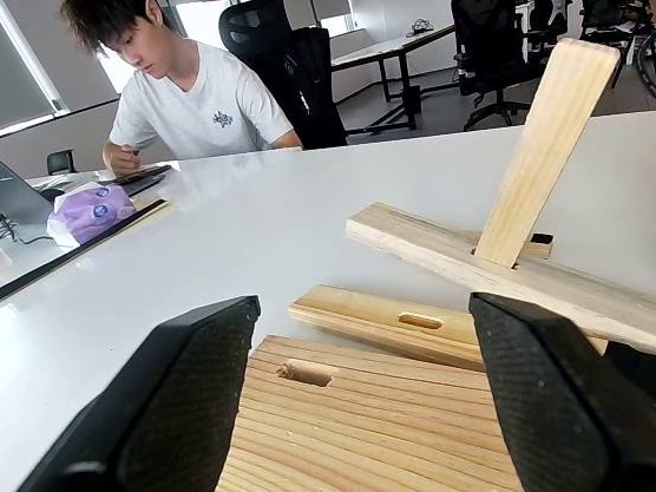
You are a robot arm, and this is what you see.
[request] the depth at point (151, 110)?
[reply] 1142 millimeters
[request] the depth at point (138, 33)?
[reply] 963 millimeters
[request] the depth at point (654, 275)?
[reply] 231 millimeters
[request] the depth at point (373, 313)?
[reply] 251 millimeters
